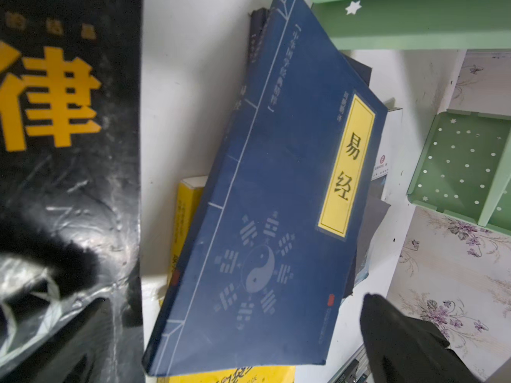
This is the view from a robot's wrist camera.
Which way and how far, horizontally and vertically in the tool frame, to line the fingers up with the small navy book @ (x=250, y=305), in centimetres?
right: 0.7 cm and down: 3.9 cm
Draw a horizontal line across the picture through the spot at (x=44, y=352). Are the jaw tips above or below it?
above
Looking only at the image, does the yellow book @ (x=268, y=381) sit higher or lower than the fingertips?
lower
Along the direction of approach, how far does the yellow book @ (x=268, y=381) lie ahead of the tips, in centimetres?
about 6.7 cm
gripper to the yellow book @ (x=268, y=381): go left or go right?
right
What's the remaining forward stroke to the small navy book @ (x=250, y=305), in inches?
about 1.2 in
